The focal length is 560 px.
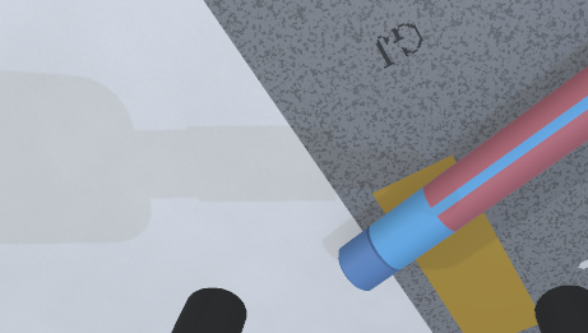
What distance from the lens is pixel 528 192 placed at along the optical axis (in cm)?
17.0

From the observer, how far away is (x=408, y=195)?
0.581 feet

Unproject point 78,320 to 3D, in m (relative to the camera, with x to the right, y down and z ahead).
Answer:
(-0.077, 0.057, 0.220)

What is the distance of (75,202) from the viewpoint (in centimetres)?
19.5

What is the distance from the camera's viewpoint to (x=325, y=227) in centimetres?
18.7

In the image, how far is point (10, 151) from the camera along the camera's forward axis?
0.189 metres

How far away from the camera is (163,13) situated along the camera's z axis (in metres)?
0.161

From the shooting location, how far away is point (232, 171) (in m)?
0.182

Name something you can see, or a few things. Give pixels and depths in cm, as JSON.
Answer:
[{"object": "marker", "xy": [533, 142], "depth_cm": 14.5}]

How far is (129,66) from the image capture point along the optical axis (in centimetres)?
17.0

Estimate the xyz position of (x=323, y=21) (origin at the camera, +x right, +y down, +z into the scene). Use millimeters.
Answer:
(9, -40, 155)
